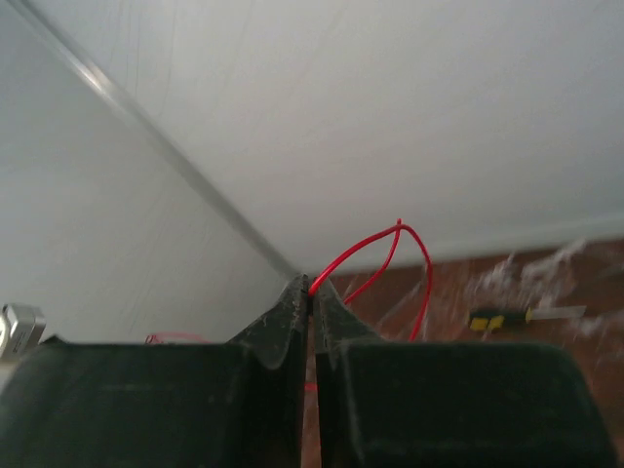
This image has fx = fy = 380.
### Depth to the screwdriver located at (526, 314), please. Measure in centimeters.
50.6 cm.

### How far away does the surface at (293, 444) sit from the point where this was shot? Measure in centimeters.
7.0 cm.

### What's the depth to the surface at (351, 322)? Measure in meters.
0.094 m.

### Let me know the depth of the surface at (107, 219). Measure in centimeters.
79.7 cm.

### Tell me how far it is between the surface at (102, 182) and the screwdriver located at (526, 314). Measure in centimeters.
81.7 cm.

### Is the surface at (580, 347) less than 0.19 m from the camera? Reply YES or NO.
NO.

